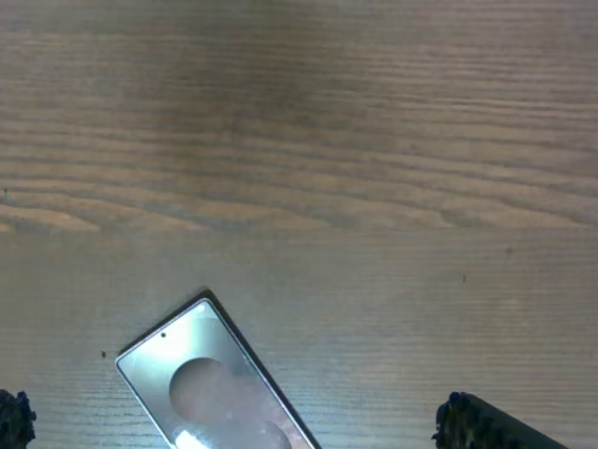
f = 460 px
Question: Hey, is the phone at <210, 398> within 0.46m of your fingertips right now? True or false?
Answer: True

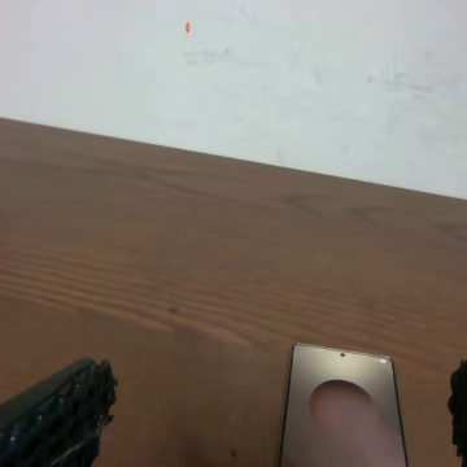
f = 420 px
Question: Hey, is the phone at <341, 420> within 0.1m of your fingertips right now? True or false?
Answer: False

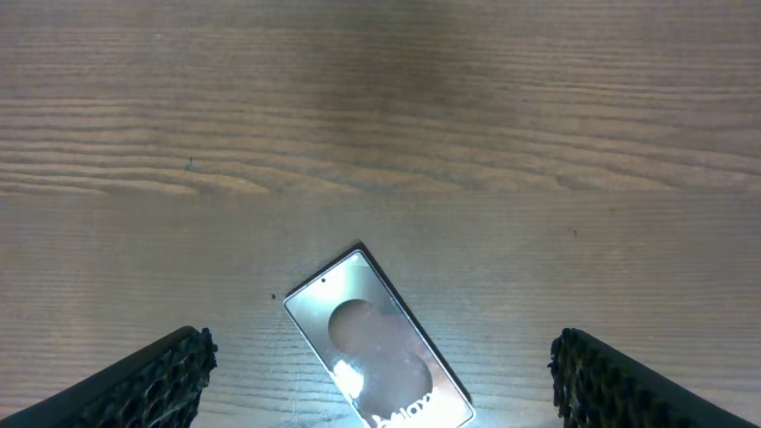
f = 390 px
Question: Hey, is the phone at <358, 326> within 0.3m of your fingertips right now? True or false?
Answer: True

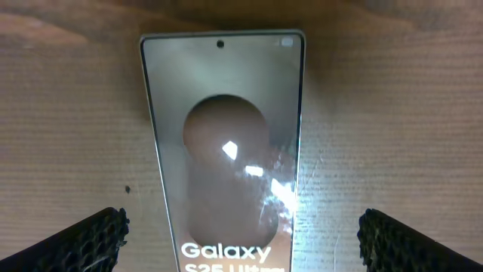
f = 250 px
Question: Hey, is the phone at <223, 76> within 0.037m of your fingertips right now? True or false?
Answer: False

